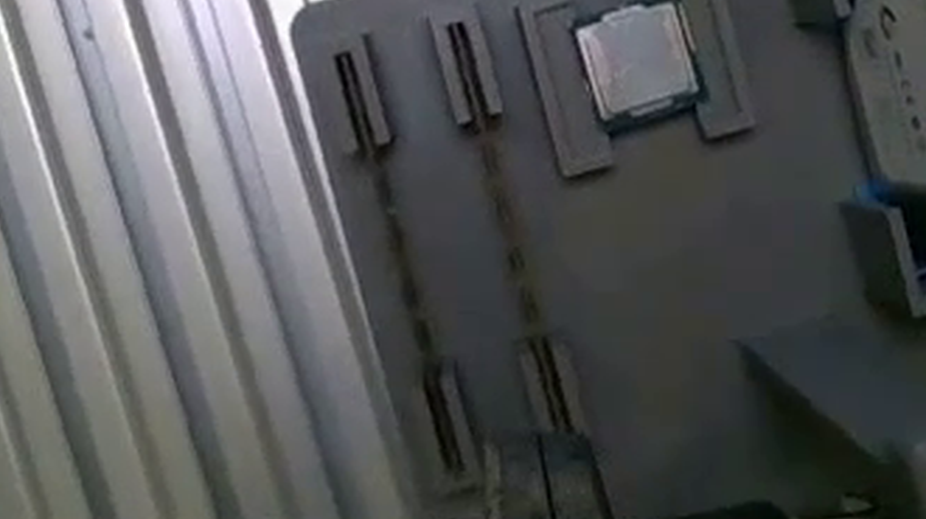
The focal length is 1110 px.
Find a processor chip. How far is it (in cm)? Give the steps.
Position in the image: (635, 49)
Edge pixels: (623, 7), (654, 115)
Span in pixels = sqrt((654 - 623)**2 + (115 - 7)**2) = 112 px
Real span ~ 3.5 cm
Distance from the camera = focal length * real span / span in pixels = 1110 * 3.5 / 112 = 34.7 cm
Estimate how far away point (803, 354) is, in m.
0.337
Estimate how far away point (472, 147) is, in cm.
35.9
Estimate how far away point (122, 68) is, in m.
0.364
